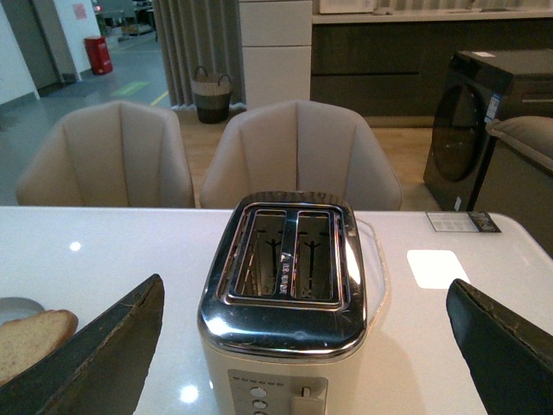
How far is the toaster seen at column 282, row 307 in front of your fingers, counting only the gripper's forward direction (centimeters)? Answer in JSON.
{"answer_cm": 14.1}

